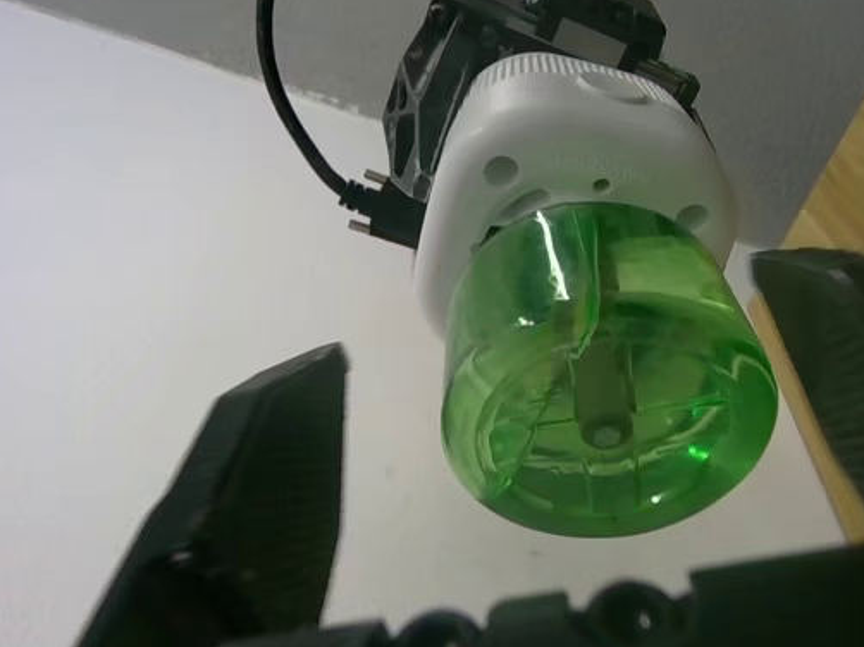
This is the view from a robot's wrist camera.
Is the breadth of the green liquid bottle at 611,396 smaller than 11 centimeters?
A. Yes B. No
A. Yes

